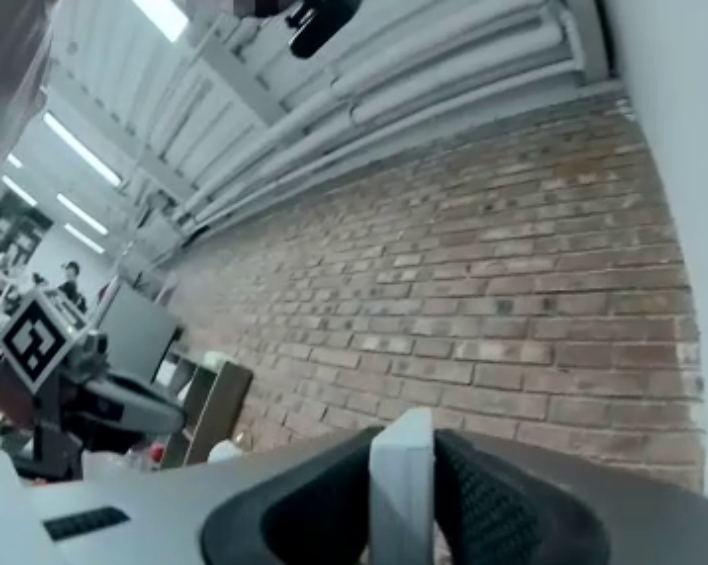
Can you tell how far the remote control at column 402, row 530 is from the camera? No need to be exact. 80 millimetres.
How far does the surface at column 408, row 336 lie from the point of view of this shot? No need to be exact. 823 millimetres.
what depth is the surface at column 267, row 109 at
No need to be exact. 1894 millimetres.
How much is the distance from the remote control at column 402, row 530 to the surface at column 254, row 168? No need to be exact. 2368 millimetres.
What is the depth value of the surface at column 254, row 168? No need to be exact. 2129 millimetres.
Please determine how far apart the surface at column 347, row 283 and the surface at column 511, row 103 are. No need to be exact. 1045 millimetres.
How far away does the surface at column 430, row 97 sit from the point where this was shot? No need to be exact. 1184 millimetres.
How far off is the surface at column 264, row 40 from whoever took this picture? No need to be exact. 1551 millimetres.
